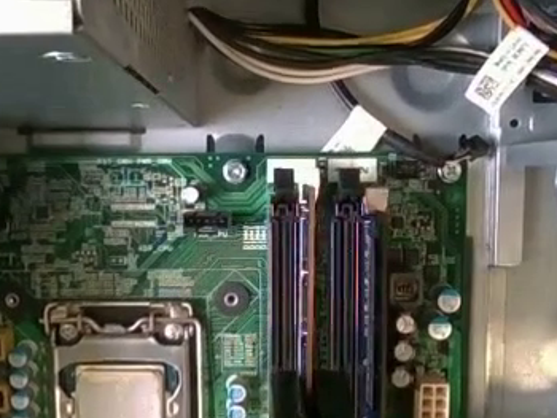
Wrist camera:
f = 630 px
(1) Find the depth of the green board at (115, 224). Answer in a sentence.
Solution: That's 0.211 m.
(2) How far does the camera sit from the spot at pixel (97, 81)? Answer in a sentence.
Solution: The depth is 0.105 m.
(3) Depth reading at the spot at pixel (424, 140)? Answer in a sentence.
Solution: That's 0.223 m.
